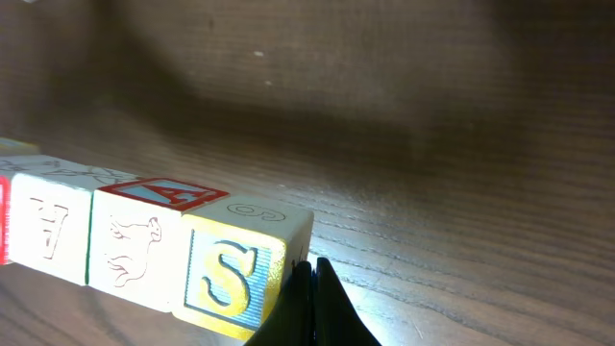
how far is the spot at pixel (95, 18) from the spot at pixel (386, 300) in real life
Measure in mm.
250 mm
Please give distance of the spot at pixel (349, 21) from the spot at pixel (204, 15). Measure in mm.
Looks like 87 mm.
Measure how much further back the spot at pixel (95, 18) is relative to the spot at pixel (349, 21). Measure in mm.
Something like 44 mm.
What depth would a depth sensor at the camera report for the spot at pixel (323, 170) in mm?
Maybe 165 mm.
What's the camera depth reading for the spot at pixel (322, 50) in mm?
I'd estimate 165 mm.
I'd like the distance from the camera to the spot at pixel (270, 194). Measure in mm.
The depth is 173 mm.
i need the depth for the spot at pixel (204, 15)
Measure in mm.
Estimated at 183 mm.
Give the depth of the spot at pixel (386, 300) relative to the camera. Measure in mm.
Close to 157 mm.
